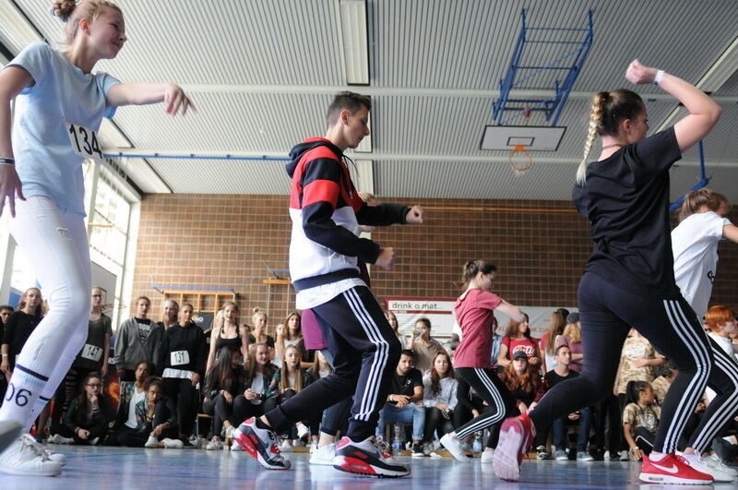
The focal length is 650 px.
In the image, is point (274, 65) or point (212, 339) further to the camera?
point (274, 65)

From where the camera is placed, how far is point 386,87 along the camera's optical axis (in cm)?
927

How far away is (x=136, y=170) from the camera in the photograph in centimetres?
1275

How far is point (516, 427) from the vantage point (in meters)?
2.18

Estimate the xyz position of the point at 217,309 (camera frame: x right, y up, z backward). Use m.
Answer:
(-3.05, -1.30, -13.09)

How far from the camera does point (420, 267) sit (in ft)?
44.2

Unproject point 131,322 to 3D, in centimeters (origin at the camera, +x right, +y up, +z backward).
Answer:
(-263, -86, -719)

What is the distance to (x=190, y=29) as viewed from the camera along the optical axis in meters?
8.04

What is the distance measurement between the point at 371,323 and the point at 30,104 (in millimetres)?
1385

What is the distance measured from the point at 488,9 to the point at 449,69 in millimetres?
1325

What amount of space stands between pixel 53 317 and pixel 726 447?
19.6 feet

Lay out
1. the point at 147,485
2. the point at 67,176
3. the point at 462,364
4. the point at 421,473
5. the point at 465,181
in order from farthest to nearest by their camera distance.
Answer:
the point at 465,181
the point at 462,364
the point at 421,473
the point at 67,176
the point at 147,485

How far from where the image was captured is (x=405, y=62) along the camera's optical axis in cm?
865

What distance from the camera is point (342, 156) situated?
9.14ft

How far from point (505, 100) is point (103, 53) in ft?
24.5

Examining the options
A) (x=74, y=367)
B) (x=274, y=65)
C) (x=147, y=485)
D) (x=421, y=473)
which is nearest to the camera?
(x=147, y=485)

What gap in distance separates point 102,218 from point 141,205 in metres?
1.54

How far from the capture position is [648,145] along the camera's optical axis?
7.62 ft

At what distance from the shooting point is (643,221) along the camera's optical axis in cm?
237

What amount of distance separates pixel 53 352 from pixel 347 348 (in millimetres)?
1159

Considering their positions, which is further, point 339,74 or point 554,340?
point 339,74

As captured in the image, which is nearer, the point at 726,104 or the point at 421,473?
the point at 421,473

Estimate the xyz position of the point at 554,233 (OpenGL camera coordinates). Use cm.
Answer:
(390, 25, -1366)
